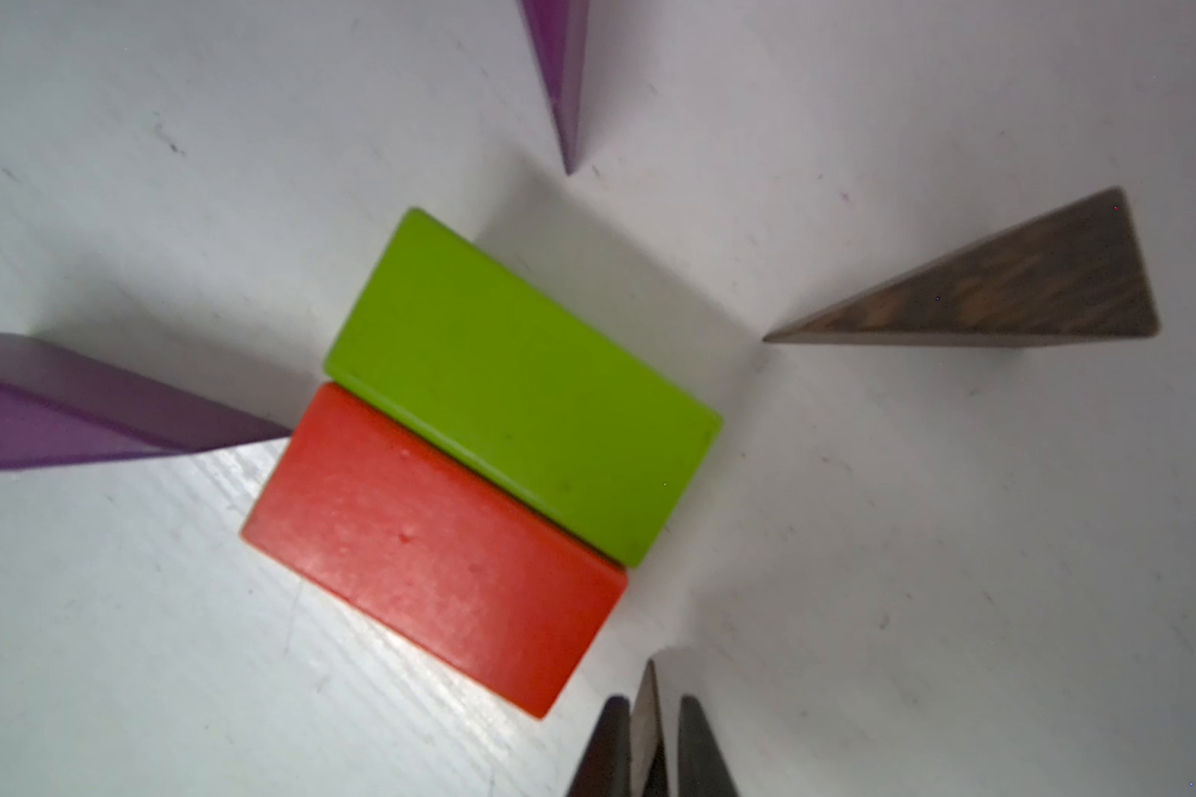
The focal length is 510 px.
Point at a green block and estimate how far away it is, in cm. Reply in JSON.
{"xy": [455, 347], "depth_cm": 8.5}
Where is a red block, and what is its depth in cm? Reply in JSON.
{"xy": [374, 514], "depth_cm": 8.7}
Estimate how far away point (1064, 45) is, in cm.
11.7
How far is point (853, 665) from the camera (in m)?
0.126
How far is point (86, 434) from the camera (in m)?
0.084
